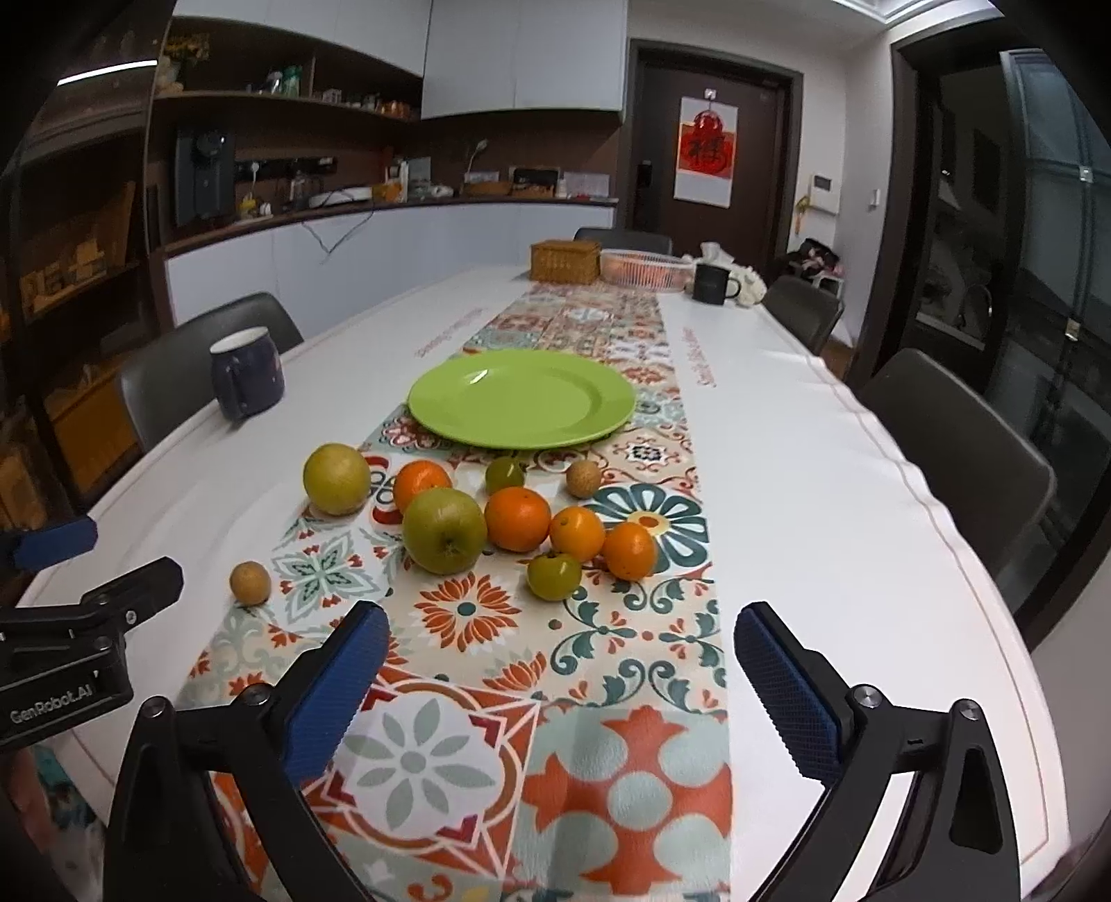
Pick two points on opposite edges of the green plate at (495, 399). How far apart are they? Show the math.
True span ≈ 21.5 cm
Opposite edges: (407, 399), (635, 399)
Span in pixels = 635 - 407 = 228 px
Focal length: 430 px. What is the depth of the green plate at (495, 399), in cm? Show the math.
Depth = focal length · true span / span in pixels = 430 · 21.5 / 228 = 40.5 cm
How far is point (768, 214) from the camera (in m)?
1.932
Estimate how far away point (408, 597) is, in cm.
22.5
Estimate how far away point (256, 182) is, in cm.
101.9
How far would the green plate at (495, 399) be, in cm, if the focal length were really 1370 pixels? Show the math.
Depth = focal length · true span / span in pixels = 1370 · 21.5 / 228 = 129.2 cm
